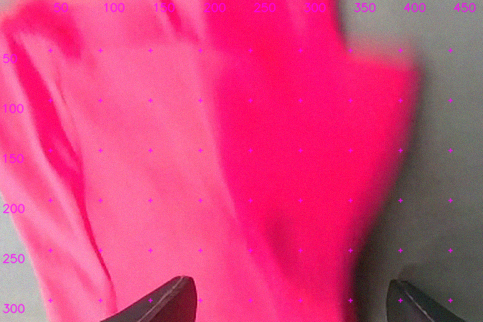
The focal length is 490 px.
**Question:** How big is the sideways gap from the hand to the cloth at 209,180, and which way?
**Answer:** It comes to 1.3 inches to the left.

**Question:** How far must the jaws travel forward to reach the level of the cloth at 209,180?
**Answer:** 2.2 inches more.

